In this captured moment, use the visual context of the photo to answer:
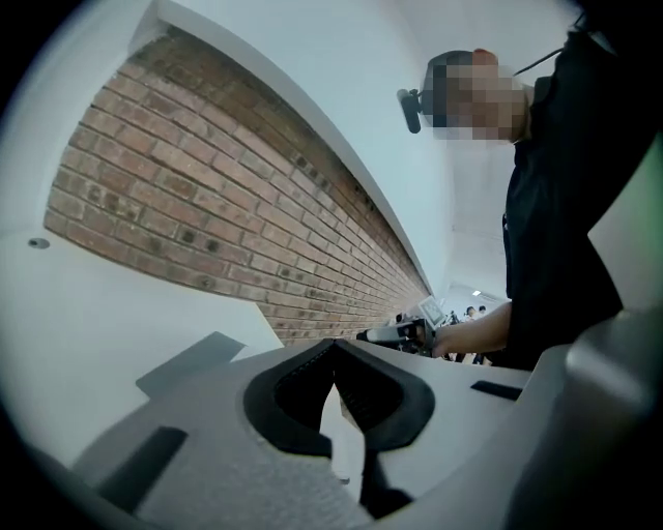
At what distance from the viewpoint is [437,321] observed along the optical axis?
0.904ft

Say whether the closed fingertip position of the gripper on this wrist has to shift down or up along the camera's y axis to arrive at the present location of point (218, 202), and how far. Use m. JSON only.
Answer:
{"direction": "up", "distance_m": 0.231}

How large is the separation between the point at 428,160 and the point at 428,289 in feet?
8.434

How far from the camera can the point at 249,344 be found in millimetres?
318

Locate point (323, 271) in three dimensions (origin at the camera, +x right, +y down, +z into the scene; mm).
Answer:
(-41, 49, 775)

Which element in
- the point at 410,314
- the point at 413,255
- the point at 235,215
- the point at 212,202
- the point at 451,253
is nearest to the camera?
the point at 410,314

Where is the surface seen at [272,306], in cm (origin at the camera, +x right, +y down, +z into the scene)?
(-24.8, 19.0, 62.4)

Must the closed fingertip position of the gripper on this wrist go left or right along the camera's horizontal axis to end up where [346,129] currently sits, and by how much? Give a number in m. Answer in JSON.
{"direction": "right", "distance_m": 0.043}

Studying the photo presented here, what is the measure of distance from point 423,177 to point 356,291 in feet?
3.366

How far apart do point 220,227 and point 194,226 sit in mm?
77

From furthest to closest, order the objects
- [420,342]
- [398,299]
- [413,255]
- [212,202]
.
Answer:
[398,299]
[413,255]
[212,202]
[420,342]

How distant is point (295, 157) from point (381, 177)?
39.4 centimetres

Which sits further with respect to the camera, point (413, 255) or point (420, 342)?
point (413, 255)

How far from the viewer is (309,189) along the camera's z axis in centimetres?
59.2

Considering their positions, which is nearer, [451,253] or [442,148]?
[442,148]

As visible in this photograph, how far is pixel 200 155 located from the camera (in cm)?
31.2

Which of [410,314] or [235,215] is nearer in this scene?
[410,314]

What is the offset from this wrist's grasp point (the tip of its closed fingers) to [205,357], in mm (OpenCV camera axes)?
(-236, 120, 101)

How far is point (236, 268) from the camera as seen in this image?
484 millimetres

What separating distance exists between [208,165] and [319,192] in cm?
41.9

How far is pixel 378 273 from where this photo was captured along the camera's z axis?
1205 millimetres

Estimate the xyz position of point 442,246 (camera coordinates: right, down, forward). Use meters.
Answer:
(1.956, -0.267, 2.423)

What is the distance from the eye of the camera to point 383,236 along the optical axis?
110.3cm

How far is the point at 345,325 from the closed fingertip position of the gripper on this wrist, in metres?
1.054

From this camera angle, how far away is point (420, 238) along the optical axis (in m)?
1.291

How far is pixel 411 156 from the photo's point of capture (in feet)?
2.723

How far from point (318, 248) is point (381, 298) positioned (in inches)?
37.19
